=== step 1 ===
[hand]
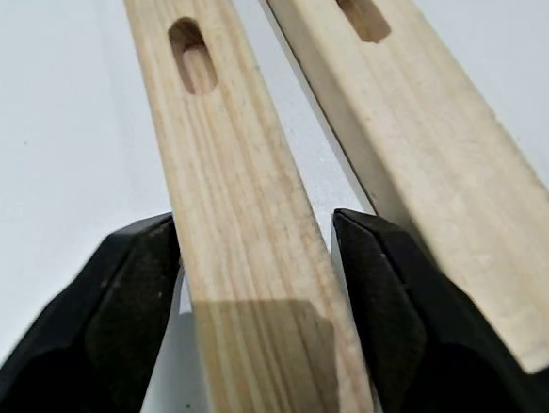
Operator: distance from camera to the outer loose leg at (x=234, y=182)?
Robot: 8.2 cm
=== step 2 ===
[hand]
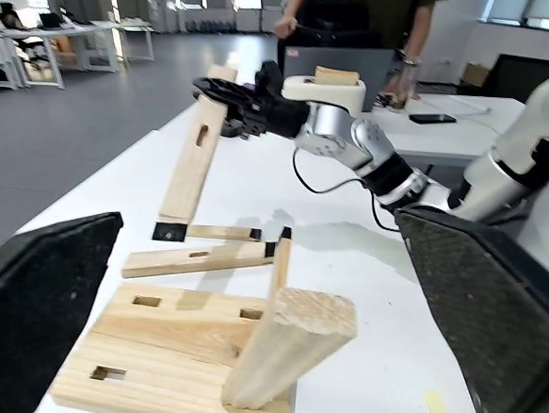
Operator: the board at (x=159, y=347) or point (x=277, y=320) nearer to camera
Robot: point (x=277, y=320)
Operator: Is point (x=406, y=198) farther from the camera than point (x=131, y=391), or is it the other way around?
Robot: point (x=406, y=198)
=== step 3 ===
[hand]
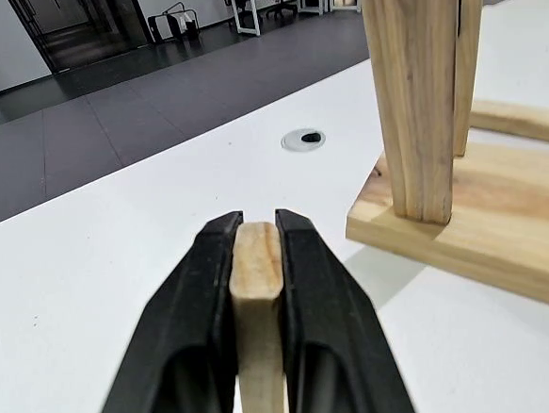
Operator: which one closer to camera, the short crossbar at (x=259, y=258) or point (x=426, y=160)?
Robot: the short crossbar at (x=259, y=258)
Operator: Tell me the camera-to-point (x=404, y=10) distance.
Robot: 12.1 cm
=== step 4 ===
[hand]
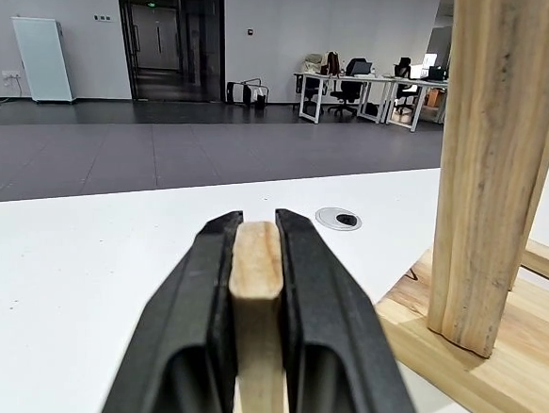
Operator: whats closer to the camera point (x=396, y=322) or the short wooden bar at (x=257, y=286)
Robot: the short wooden bar at (x=257, y=286)
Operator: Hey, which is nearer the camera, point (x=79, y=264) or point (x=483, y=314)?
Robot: point (x=483, y=314)
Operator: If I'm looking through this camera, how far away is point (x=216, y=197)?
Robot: 39.8 cm
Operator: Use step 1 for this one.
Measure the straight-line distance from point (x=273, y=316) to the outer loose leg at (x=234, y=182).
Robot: 3.8 cm
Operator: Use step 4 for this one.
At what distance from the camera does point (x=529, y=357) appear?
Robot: 17.1 cm
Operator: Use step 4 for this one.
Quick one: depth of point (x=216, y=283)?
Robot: 6.3 cm
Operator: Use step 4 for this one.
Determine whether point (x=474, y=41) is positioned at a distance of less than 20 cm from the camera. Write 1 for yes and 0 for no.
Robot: 1
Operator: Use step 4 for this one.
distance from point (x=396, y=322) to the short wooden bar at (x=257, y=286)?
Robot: 16.2 cm
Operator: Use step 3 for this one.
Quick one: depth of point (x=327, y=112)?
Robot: 47.4 cm
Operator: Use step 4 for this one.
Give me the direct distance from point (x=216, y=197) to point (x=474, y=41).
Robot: 33.4 cm
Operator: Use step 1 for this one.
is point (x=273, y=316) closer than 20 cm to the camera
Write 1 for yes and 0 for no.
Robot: 1
